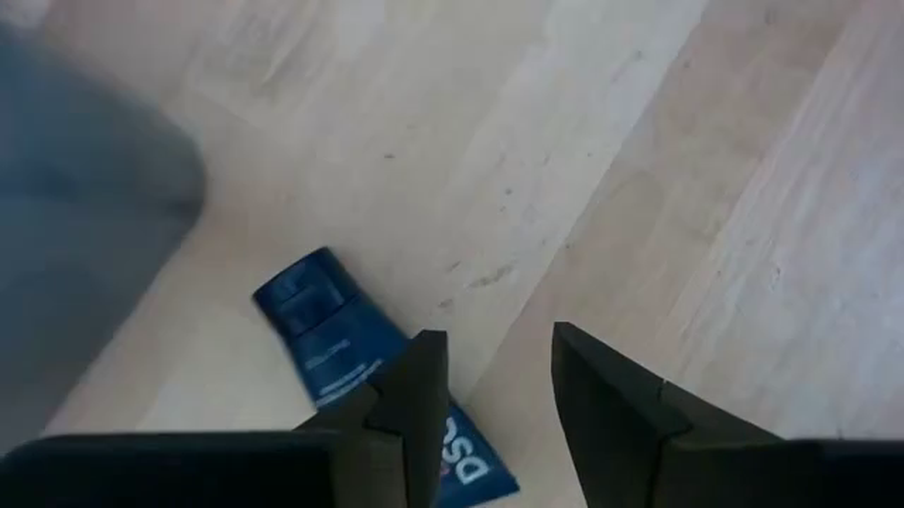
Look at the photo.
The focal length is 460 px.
How far across, left or right, is the blue tube seen at [334, 339] from the jaws?
About 4.7 cm to the left, I think.
I'd like to know the vertical offset, gripper frame, from my fingers' line to the blue tube seen at [334, 339].
1.4 cm down.
What's the forward offset of the blue tube seen at [334, 339] from the fingertips along the tool axis?
2.3 cm along the approach axis.
